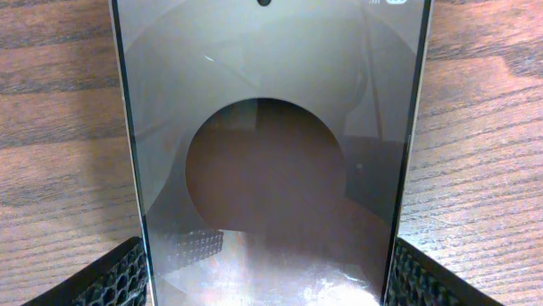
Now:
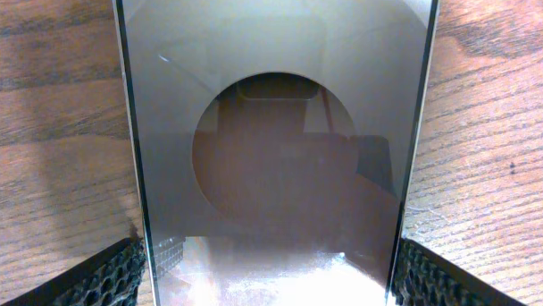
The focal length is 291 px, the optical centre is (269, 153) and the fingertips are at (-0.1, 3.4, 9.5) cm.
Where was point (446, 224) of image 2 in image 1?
[479, 239]
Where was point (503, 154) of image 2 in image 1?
out of view
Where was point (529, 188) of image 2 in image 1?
out of view
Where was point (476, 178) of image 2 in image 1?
[513, 196]
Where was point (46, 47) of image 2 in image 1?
[110, 52]
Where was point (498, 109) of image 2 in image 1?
[542, 129]
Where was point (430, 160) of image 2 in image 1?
[467, 176]
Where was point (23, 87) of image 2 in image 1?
[86, 88]
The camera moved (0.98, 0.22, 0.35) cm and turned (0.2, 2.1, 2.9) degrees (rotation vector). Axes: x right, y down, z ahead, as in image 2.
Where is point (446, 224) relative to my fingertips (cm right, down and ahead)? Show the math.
Same point in image 1: (479, 239)
Lens distortion: small
Without the rotation = (479, 239) rotated by (-0.2, -2.1, -2.9) degrees = (467, 228)
Shift in x = 467 - 446 = 21 px
Pixels from centre = 467 - 269 = 198 px
Depth = (focal length × move right - pixels from centre × move ahead) / shift = (291 × 0.98 - 198 × 0.35) / 21 = (285.18 - 69.3) / 21 = 215.88 / 21 = 10.3 cm
Right of the camera = (x - centre x) × depth / focal length = (446 - 269) × 10.3 / 291 = 6.3 cm
Down from the camera = (y - centre y) × depth / focal length = (224 - 153) × 10.3 / 291 = 2.5 cm
From the fingertips = (right, down, depth) - fingertips = (6.3, 2.5, 10.3) - (-0.1, 3.4, 9.5) = (6.4, -0.9, 0.8) cm
Would closing now pinch that exact spot? no
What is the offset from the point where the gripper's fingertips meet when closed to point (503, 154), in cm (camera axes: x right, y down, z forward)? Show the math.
Same point in image 1: out of view, so can't triangulate
Depth by eye ≈ 9.4 cm
Right of the camera ≈ 7.7 cm
Down from the camera ≈ 0.0 cm
From the fingertips = (right, down, depth) - fingertips = (7.7, 0.0, 9.4) - (-0.1, 3.4, 9.5) = (7.8, -3.4, -0.1) cm
Would closing now pinch that exact spot? no
